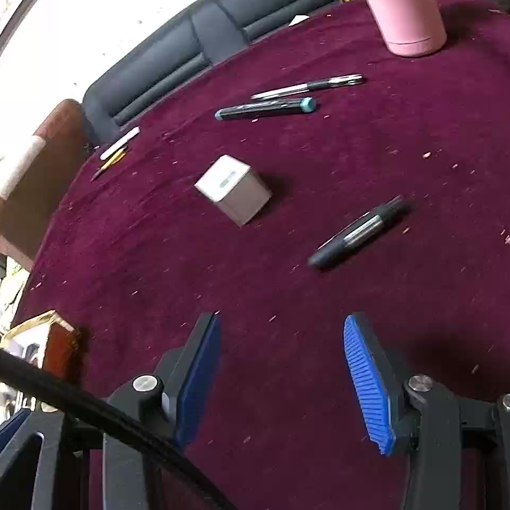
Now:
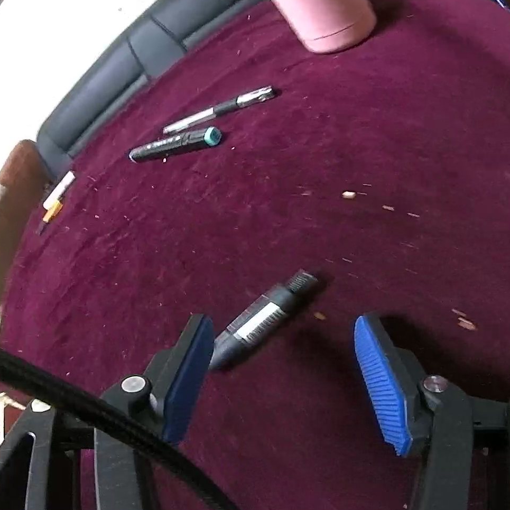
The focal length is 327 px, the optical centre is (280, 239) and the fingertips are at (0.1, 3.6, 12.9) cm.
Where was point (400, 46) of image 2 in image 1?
[467, 62]
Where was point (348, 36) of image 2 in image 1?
[425, 46]
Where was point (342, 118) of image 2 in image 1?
[421, 105]
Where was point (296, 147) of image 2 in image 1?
[384, 120]
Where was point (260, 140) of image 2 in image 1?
[353, 112]
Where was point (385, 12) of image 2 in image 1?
[453, 32]
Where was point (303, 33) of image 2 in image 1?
[389, 38]
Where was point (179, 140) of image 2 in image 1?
[275, 104]
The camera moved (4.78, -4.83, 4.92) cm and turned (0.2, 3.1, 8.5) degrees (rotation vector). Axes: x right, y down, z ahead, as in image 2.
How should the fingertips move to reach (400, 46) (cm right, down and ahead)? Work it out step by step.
In image 1: (467, 62)
Lens distortion: too large to triangulate
Estimated depth ≈ 19.5 cm
Right of the camera ≈ 8.7 cm
Down from the camera ≈ -13.9 cm
Offset = (right, down, depth) - fingertips = (8.7, -13.9, 19.5) - (0.1, 3.6, 12.9) = (8.6, -17.5, 6.6) cm
Would closing now pinch that exact spot? no
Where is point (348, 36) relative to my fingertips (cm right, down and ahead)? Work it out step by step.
In image 1: (425, 46)
Lens distortion: too large to triangulate
Estimated depth ≈ 21.4 cm
Right of the camera ≈ 5.3 cm
Down from the camera ≈ -15.7 cm
Offset = (right, down, depth) - fingertips = (5.3, -15.7, 21.4) - (0.1, 3.6, 12.9) = (5.2, -19.3, 8.5) cm
Would closing now pinch that exact spot? no
